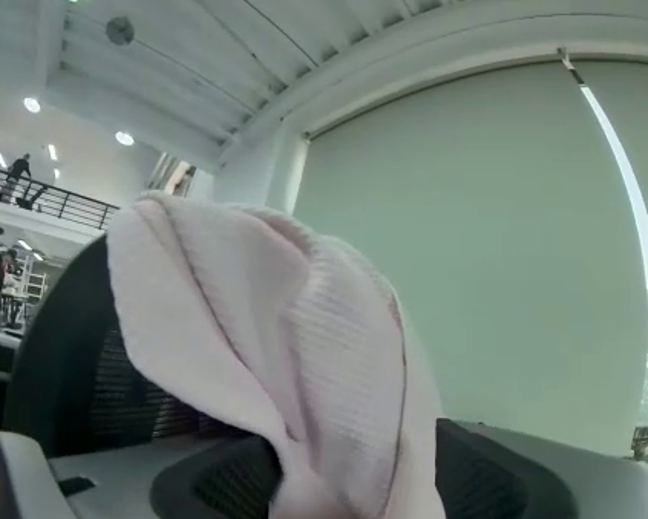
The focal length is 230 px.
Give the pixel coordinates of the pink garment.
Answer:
[319,403]

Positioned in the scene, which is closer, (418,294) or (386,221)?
(418,294)

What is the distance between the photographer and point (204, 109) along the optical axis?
2.044 m

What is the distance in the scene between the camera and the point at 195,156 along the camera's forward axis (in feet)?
7.730

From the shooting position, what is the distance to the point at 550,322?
532 millimetres

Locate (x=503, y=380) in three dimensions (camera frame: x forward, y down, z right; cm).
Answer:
(57.1, 39.0, 60.6)

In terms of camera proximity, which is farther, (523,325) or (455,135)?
(455,135)

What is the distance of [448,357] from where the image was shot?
2.378ft

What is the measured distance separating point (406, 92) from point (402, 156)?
0.531 metres

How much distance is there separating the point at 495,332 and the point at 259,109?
2.438m

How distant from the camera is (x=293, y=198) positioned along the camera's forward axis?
5.456 ft

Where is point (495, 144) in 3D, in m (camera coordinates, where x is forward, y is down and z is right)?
(0.850, -0.551, 0.739)

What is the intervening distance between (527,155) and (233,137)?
2445mm

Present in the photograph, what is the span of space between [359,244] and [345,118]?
1.037m

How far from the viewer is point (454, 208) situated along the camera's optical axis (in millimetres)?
897

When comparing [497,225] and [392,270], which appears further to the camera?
[392,270]

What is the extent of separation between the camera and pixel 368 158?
1335 millimetres

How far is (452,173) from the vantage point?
950 millimetres
